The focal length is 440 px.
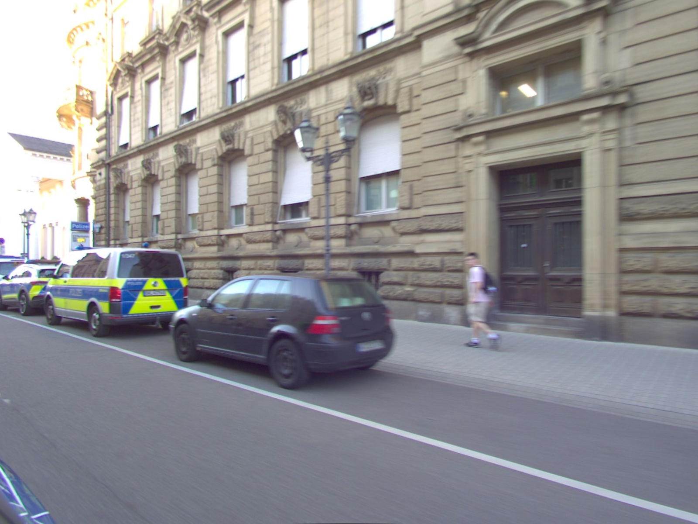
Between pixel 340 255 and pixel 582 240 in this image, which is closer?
pixel 582 240

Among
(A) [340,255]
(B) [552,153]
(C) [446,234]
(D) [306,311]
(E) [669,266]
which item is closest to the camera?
(D) [306,311]

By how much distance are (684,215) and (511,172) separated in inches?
138

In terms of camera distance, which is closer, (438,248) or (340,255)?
(438,248)

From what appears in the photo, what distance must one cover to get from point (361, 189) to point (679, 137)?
802cm

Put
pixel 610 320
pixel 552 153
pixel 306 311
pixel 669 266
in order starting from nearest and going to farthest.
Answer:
pixel 306 311 → pixel 669 266 → pixel 610 320 → pixel 552 153

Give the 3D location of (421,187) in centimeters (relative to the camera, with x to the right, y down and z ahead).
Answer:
(191, -190, 1145)

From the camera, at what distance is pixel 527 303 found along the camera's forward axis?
996 cm

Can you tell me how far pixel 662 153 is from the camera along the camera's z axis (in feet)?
25.8

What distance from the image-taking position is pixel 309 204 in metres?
15.3

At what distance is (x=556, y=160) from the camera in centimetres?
945

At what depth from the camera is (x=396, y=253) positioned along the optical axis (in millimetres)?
11788

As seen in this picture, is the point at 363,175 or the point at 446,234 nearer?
the point at 446,234

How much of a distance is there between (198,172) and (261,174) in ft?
17.9

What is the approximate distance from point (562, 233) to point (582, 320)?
1904 millimetres

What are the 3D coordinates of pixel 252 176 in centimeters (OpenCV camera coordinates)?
(-363, -311, 1628)

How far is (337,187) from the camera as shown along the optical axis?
13.4 metres

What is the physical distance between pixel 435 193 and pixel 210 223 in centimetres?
1081

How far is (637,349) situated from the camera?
7.56 metres

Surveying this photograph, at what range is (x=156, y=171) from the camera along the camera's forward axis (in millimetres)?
21224

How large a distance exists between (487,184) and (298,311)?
629cm

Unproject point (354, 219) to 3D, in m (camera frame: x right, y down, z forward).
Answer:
(0.17, -1.24, 13.02)

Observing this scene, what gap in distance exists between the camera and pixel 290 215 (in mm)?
15859
